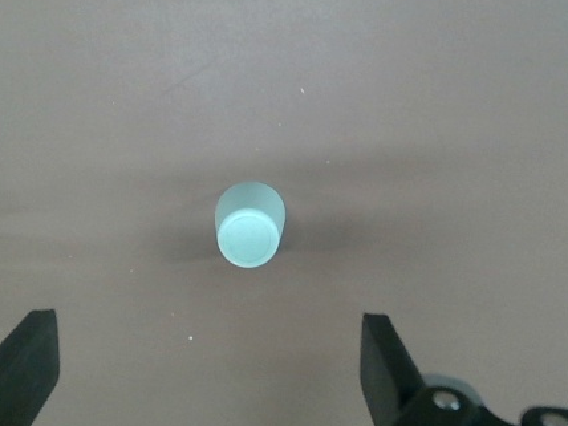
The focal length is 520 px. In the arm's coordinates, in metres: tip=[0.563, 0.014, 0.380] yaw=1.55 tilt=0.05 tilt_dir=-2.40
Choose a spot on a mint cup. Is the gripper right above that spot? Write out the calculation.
Mint cup: at (250, 209)
Going straight down, the gripper lands at: (247, 165)
Offset right in the picture ≈ 0.005 m
Offset up in the picture ≈ -0.030 m
Picture right, in the arm's axes = (cos(yaw), sin(yaw)) = (cos(1.55), sin(1.55)) = (0.021, 1.000)
Picture up, in the arm's axes = (-sin(yaw), cos(yaw)) = (-1.000, 0.021)
Move = offset right × picture right + offset up × picture up = 0.005 × (0.021, 1.000) + (-0.030) × (-1.000, 0.021) = (0.030, 0.004) m
New position = tip + move = (0.563, 0.014) + (0.030, 0.004) = (0.593, 0.018) m
Length of the move = √(0.030² + 0.004²) = 0.030 m
Lined up (within 0.02 m)? 0.030 ≥ 0.02, so no
